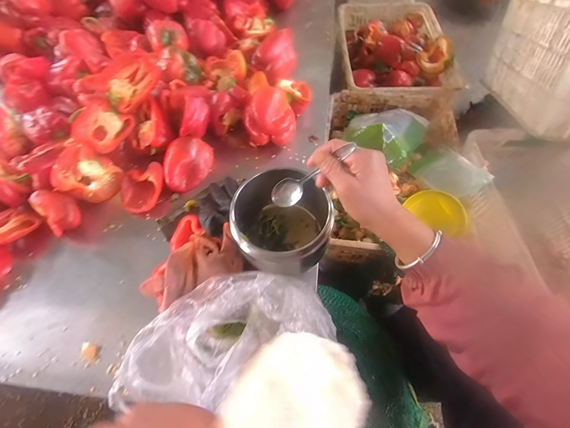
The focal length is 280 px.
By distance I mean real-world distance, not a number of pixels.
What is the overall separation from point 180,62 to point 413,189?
0.63 meters

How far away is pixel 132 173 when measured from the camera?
0.57 m

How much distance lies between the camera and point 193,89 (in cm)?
60.0

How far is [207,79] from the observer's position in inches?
26.40

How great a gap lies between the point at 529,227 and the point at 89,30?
135.6 cm

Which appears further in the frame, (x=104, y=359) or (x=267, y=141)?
(x=267, y=141)

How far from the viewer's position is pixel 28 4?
28.66 inches

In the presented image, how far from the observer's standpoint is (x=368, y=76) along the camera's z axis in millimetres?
952

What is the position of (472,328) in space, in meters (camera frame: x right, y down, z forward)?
(0.207, 0.127, 0.310)

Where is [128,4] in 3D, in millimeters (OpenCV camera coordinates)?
(-428, -575, 769)

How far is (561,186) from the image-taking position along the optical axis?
2.588 ft

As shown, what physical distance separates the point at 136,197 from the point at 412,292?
51.6 centimetres

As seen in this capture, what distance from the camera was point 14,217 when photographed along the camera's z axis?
53.3 cm

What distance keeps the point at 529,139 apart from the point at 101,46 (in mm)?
1151

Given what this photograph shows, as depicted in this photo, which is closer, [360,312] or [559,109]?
[360,312]

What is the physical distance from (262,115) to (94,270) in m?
0.43

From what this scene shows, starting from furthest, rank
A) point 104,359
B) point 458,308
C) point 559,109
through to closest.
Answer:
point 559,109 > point 104,359 > point 458,308

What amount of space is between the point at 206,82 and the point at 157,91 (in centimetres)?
11.9

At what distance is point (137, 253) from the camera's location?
1.695 feet

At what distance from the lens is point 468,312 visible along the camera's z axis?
0.31 meters

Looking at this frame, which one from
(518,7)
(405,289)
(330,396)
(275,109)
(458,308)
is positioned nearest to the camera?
(330,396)

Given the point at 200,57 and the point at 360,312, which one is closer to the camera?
the point at 360,312

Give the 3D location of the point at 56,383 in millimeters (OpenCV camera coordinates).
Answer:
(-339, 251, 415)
